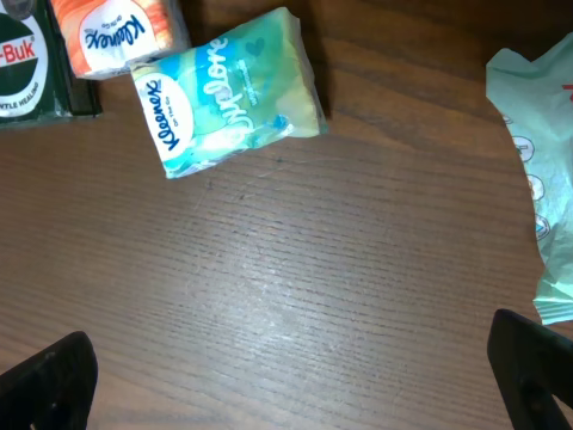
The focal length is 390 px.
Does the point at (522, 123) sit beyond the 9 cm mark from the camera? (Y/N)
Y.
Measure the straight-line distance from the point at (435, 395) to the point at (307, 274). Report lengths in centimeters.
The distance is about 9.7 cm.
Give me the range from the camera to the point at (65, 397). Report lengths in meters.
Around 0.082 m.
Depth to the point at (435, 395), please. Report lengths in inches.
I'd say 8.3 in.
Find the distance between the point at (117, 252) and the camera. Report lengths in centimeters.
About 21.9 cm from the camera.
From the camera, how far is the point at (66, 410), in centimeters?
It's roughly 8.2 cm from the lens.
